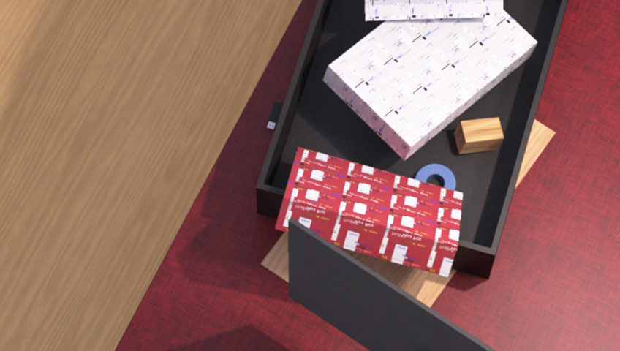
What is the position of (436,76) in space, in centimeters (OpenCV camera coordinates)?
(20.9, -16.3, 355.2)

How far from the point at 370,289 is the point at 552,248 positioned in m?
0.53

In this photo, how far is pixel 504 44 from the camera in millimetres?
3604

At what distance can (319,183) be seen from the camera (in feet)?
11.34

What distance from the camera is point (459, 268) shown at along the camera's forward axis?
3.55m

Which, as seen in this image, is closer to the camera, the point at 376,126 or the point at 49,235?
the point at 376,126

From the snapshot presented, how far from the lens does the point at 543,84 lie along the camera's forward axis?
11.652ft

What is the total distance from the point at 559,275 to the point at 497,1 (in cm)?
46.3

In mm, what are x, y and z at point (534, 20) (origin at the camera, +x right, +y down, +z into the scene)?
(388, -267, 3724)

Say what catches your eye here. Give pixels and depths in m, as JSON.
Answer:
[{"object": "block", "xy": [478, 135], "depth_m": 3.585}]

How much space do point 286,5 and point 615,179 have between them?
46.44 inches

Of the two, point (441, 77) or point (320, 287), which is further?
point (441, 77)

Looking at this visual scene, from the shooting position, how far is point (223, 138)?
4475 millimetres

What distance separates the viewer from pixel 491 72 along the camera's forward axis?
3.57 m

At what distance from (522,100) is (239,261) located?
55.9cm

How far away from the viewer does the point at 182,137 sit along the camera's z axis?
4476 millimetres

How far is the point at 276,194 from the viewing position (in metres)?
3.48

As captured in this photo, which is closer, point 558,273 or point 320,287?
point 320,287
